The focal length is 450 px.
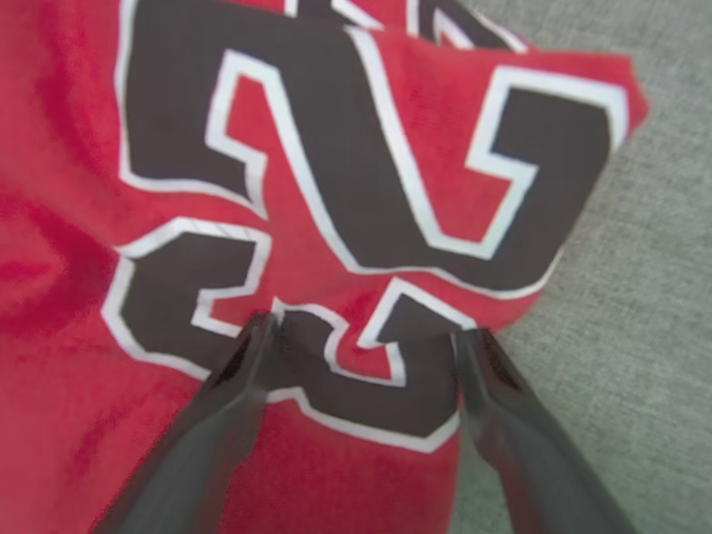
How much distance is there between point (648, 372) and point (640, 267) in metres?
0.021

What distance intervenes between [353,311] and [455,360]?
0.078 feet

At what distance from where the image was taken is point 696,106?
80 millimetres

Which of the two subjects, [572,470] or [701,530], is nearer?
[572,470]

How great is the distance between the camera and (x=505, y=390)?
0.265ft

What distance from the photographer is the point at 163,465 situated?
0.065 metres

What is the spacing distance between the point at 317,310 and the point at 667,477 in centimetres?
8.1

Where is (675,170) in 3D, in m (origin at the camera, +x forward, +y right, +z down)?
(0.082, 0.058, -0.018)

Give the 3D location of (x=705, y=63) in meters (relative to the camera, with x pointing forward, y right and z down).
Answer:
(0.079, 0.062, -0.036)

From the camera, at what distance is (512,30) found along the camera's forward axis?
0.085 m

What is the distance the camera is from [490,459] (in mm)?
82

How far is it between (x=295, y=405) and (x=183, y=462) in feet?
0.117

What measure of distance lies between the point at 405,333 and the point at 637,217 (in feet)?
0.161

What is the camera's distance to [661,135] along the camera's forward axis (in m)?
0.082

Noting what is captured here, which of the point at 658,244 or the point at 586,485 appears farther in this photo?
the point at 658,244

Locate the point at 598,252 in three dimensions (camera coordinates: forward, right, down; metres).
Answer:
(0.087, 0.047, -0.003)

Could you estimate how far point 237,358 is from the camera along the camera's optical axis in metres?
0.090

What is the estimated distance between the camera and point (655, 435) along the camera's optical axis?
89 mm

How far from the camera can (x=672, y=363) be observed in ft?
0.284

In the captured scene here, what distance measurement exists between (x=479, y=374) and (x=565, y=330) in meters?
0.021

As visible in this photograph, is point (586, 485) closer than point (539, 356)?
Yes
